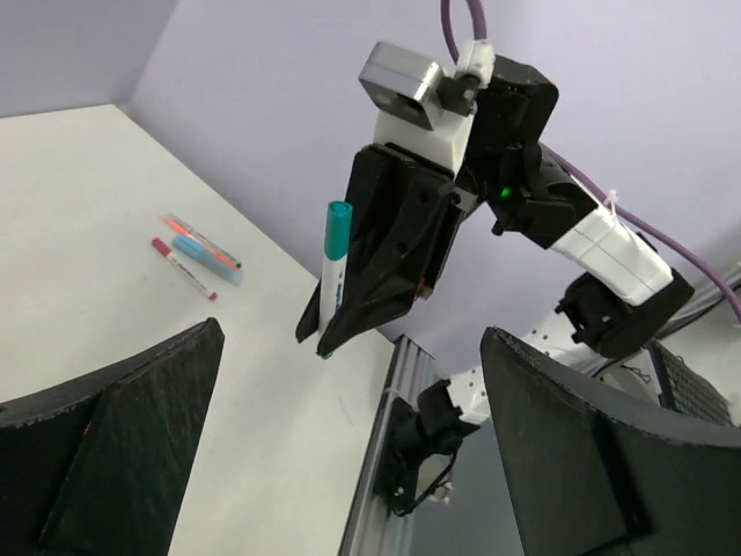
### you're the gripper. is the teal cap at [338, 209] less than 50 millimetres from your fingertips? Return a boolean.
false

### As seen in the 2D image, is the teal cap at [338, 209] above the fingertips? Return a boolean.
true

